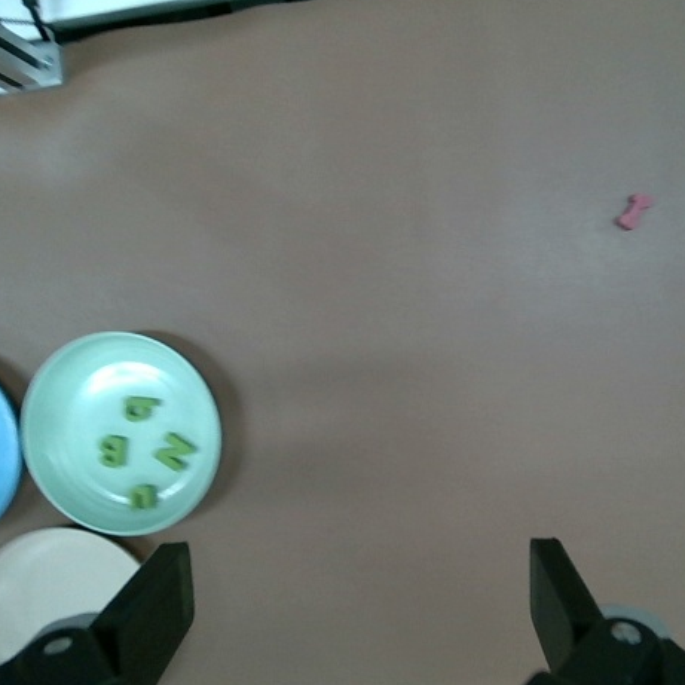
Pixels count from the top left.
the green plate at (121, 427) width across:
20.0cm
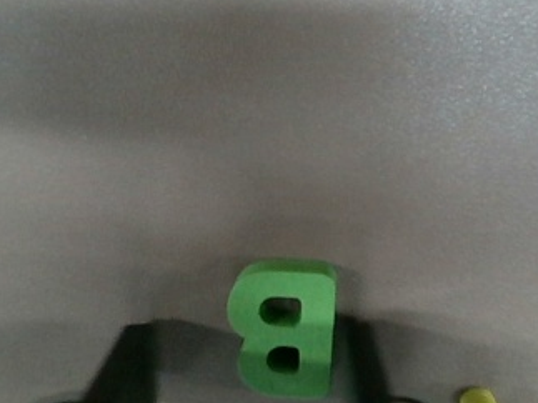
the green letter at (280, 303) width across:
2.3cm
